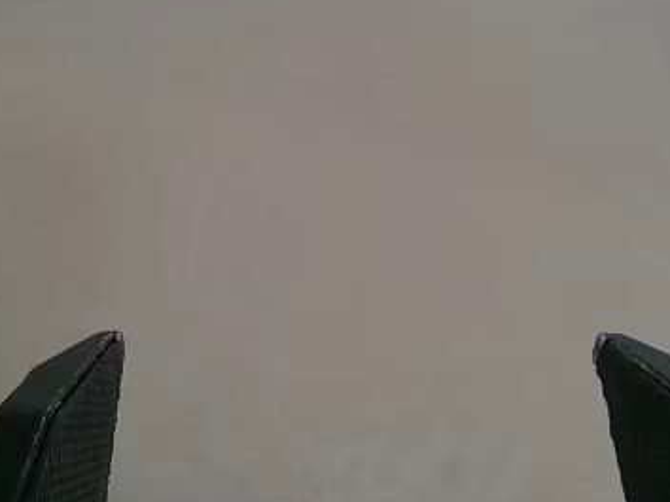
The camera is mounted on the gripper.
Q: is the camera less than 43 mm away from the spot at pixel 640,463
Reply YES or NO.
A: NO
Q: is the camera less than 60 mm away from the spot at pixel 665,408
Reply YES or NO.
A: NO
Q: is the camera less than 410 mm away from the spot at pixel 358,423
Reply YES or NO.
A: YES
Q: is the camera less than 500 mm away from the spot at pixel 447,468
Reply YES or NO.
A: YES
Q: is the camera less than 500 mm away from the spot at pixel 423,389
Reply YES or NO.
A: YES
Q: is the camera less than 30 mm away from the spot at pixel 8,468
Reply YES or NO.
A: NO
